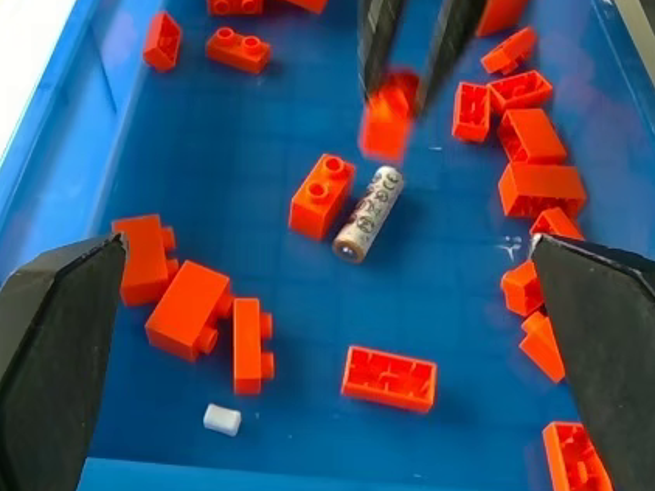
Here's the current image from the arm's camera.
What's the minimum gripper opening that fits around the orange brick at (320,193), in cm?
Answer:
My estimate is 1.9 centimeters.
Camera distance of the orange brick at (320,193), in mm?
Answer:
Its depth is about 241 millimeters.
